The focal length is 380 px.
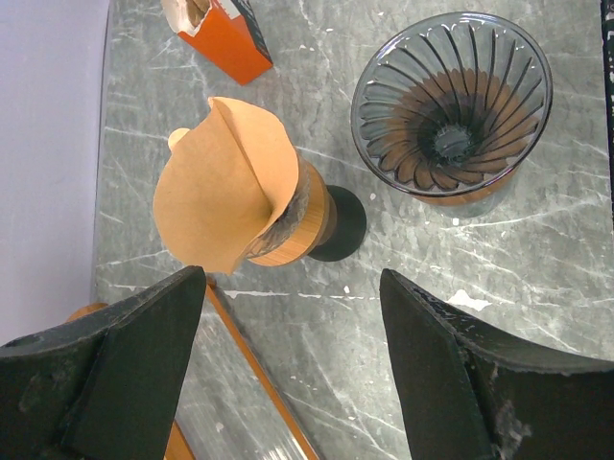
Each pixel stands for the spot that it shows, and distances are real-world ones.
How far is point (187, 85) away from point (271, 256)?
390mm

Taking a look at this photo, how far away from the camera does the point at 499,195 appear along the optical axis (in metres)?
0.378

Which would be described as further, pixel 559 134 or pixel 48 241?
pixel 48 241

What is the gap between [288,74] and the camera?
0.500 meters

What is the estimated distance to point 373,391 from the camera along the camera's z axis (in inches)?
16.38

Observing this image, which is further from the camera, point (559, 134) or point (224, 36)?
point (224, 36)

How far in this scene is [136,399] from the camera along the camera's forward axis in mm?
100

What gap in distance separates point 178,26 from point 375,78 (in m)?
0.297

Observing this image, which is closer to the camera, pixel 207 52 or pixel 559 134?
pixel 559 134

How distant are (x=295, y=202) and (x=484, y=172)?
0.114 m

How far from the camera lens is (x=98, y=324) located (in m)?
0.090

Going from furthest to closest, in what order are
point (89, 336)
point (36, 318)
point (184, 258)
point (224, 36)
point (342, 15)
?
point (36, 318) > point (342, 15) > point (224, 36) > point (184, 258) > point (89, 336)

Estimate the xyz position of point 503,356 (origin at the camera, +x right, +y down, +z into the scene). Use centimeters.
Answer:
(3.6, 2.2, 6.8)

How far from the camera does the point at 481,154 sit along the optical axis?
0.251 meters

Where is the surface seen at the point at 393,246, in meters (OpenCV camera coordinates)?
(0.098, 0.016, 0.420)

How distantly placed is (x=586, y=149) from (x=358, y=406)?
35.0 centimetres

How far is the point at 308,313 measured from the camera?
1.501ft

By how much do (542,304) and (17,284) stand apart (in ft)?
2.261

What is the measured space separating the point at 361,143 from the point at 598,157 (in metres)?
0.260

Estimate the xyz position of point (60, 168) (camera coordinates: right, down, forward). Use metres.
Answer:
(-0.411, -0.108, 0.624)

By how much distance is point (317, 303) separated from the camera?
0.454 meters

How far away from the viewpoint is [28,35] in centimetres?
58.4

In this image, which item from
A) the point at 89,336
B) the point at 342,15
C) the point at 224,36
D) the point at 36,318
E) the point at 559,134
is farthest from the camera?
the point at 36,318
